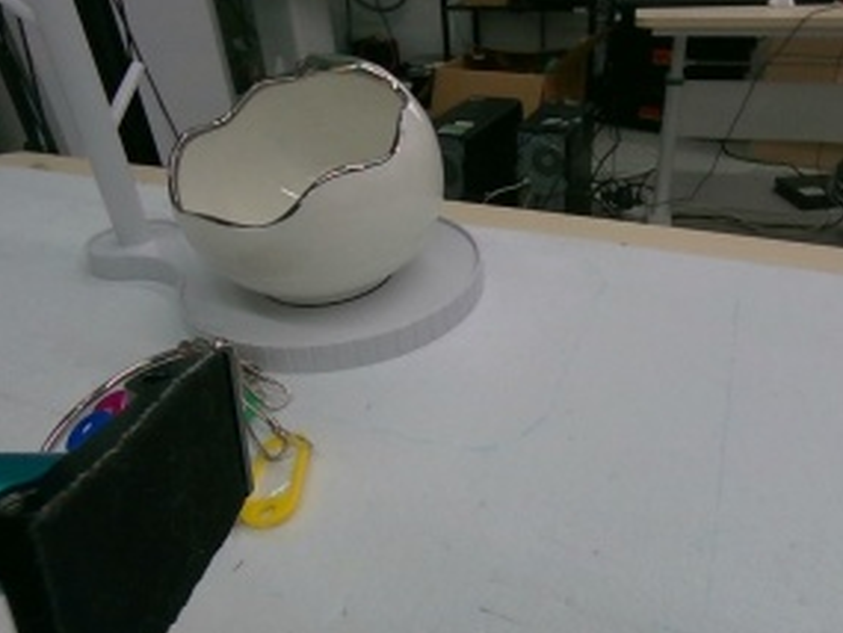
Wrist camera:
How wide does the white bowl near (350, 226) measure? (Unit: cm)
12.3 cm.
